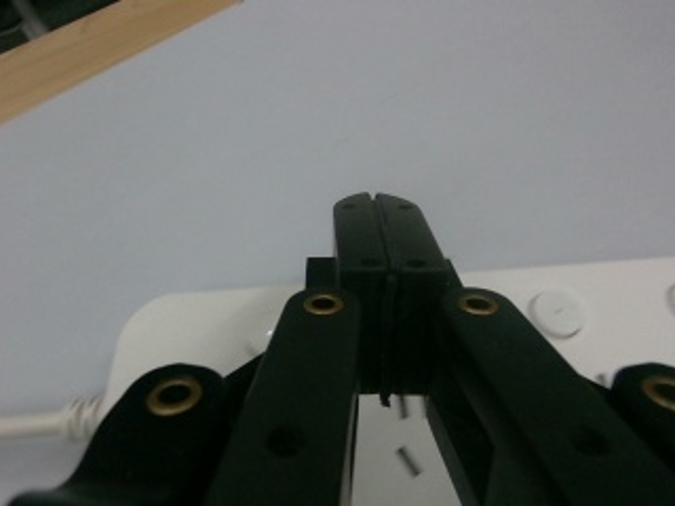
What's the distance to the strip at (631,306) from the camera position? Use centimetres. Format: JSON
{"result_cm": 13.8}
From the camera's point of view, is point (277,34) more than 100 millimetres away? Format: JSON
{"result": true}
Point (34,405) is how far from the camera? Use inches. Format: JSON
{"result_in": 6.4}
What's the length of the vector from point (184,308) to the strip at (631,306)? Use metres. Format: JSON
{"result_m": 0.138}
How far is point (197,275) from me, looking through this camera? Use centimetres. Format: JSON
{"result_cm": 18.9}
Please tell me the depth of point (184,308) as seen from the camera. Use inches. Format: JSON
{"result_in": 5.7}
